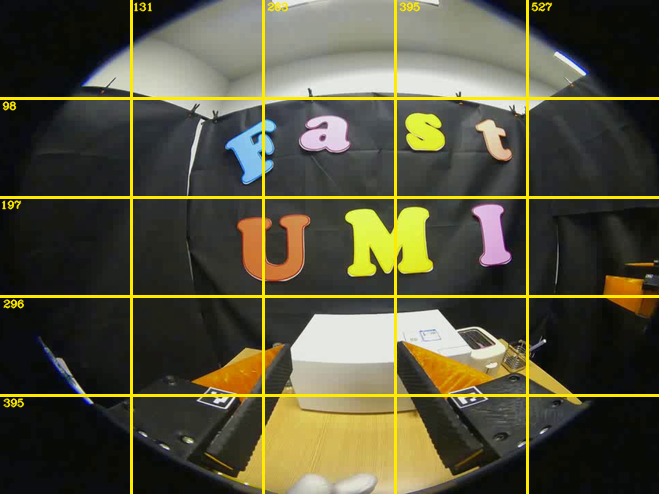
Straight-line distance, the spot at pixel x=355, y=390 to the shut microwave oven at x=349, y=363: 0.09 m.
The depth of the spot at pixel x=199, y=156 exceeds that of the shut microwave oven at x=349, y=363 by 0.51 m.
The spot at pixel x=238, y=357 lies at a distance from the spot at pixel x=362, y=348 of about 0.55 m.
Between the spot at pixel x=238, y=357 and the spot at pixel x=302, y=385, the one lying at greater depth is the spot at pixel x=238, y=357.
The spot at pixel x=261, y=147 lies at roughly 0.84 m from the camera.
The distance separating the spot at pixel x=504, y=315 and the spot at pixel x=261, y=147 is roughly 1.34 m.
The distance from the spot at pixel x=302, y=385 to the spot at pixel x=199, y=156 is 1.13 m.
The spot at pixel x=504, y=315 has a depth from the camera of 0.67 m.
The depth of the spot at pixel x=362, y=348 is 0.39 m.
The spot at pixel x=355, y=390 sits 0.36 m from the camera.
